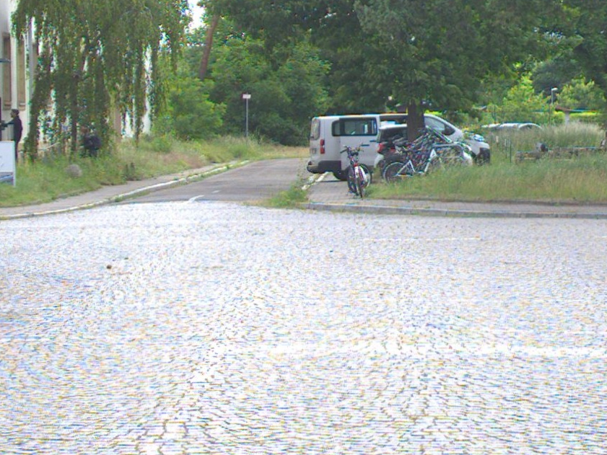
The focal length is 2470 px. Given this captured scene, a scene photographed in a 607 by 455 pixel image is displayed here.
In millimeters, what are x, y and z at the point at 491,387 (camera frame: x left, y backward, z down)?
(-1087, -14329, 923)

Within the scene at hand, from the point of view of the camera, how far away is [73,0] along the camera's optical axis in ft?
233

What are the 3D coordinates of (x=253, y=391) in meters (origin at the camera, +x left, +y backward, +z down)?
(0.28, -14.11, 0.92)

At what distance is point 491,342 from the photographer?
17020 millimetres

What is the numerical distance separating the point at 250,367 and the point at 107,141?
2124 inches

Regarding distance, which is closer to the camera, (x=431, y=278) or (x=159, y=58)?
(x=431, y=278)

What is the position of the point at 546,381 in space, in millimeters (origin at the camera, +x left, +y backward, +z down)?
(-1440, -14610, 911)

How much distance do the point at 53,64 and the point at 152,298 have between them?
5630 centimetres

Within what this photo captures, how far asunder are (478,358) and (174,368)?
6.50 ft

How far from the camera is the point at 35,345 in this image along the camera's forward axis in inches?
698

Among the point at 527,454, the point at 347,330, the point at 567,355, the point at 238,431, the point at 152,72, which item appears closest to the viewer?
the point at 527,454

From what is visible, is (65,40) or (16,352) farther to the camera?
(65,40)

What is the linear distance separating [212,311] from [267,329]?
1767 millimetres

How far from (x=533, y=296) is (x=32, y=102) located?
53454mm

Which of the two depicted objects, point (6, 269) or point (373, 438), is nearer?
point (373, 438)

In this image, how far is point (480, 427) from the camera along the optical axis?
12.5m

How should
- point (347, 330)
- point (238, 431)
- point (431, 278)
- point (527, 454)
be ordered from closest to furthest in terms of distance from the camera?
1. point (527, 454)
2. point (238, 431)
3. point (347, 330)
4. point (431, 278)

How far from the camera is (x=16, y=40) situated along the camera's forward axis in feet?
229

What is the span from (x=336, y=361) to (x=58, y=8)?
56.3 meters

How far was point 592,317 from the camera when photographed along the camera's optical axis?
63.0 ft

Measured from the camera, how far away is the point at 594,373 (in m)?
15.2

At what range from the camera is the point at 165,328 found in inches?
730

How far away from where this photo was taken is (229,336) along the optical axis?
17823 millimetres
